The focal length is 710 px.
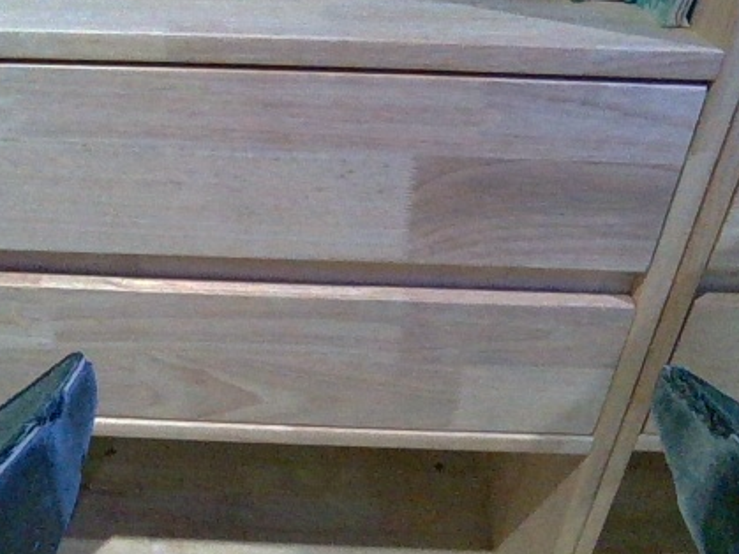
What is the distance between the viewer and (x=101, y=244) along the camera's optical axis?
46.0 cm

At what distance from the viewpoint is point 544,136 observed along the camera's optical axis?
1.387 ft

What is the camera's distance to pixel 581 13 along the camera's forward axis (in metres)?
0.46

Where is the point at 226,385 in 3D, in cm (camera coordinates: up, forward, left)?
(-8.2, 53.5, 11.0)

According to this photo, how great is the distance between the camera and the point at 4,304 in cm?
48.7

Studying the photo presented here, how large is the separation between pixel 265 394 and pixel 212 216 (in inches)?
6.37

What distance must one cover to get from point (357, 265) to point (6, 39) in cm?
25.8

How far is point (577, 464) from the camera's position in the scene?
622mm

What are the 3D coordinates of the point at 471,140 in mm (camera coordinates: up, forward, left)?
(82, 422, -60)

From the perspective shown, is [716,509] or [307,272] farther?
[307,272]

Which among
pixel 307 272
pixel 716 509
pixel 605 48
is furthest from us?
pixel 307 272

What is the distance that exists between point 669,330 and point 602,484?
17.0cm

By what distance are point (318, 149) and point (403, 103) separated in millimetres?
57

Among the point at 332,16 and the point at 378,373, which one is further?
the point at 378,373

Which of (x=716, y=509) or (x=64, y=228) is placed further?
(x=64, y=228)

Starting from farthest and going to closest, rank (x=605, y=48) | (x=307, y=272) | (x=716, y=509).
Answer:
(x=307, y=272) → (x=605, y=48) → (x=716, y=509)

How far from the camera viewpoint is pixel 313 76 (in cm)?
39.6

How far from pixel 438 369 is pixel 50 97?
0.33 metres

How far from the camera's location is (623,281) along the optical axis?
50.1cm

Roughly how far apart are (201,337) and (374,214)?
161mm

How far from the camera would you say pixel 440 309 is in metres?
0.50

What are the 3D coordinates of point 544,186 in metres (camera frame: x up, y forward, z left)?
(0.057, 0.443, -0.107)

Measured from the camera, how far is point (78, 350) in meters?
0.51
